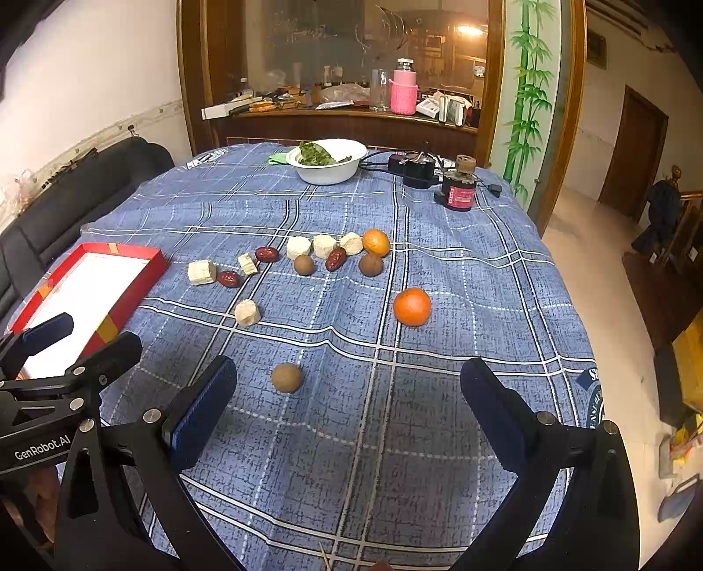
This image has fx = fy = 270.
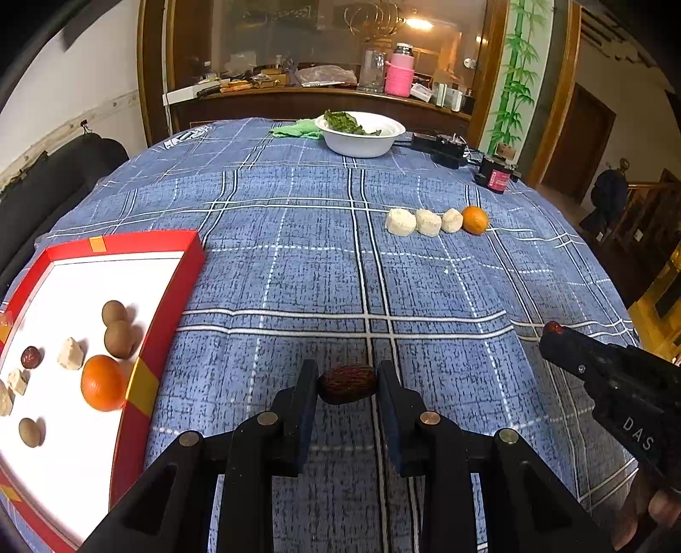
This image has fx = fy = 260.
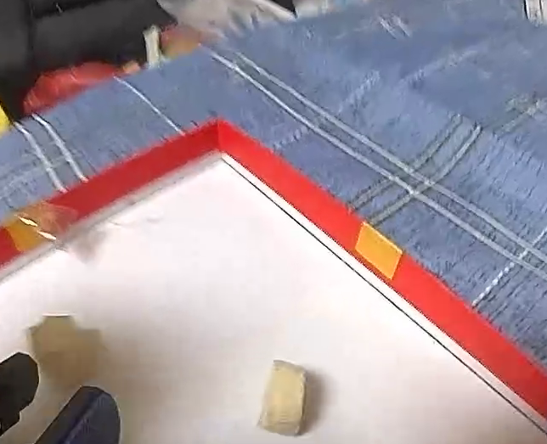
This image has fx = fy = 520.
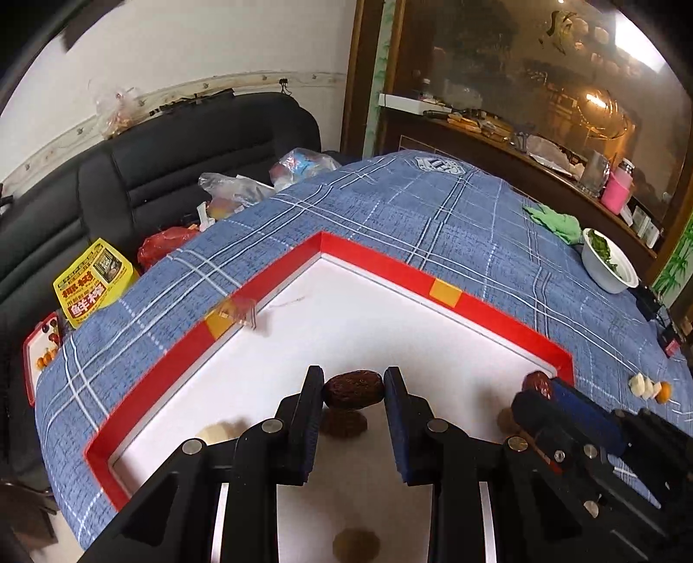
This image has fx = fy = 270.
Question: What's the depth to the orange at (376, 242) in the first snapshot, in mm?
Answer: The orange at (376, 242) in the first snapshot sits about 293 millimeters away.

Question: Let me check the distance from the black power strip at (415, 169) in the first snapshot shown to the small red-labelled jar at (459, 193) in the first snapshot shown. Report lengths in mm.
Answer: 99 millimeters or so.

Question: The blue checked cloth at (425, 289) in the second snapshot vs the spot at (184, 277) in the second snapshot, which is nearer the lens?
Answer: That's the spot at (184, 277) in the second snapshot.

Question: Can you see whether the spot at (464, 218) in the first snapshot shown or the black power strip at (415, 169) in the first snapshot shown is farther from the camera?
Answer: Looks like the black power strip at (415, 169) in the first snapshot shown.

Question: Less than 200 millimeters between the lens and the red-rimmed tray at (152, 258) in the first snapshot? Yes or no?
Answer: no

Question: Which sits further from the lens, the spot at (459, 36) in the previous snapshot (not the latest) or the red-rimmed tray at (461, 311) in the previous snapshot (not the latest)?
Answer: It would be the spot at (459, 36) in the previous snapshot (not the latest).

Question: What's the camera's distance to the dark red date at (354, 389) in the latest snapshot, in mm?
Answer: The camera is 108 millimeters from the dark red date at (354, 389) in the latest snapshot.

